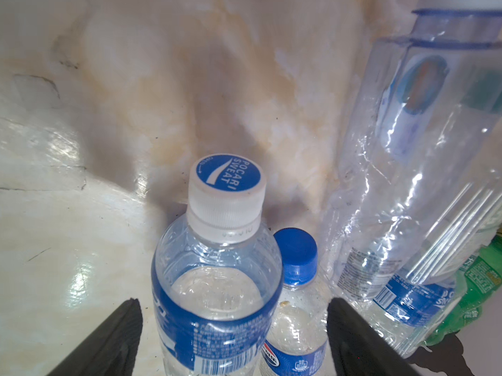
Q: Which should be considered closer to the gripper's fingertips, the blue-labelled bottle at (444, 78) or the Pocari Sweat bottle at (217, 261)?
A: The Pocari Sweat bottle.
Q: Compared with the blue-capped bottle at (292, 370), is the blue-labelled bottle at (444, 78) closer to the camera or farther from it?
A: Closer.
Q: Which way must the blue-capped bottle at (292, 370) move to reach the blue-labelled bottle at (444, 78), left or right?
A: Right.
Q: Which way in the image should the gripper move, vertically, to back off from the blue-capped bottle at (292, 370)? Reply with up or down.
A: Up.
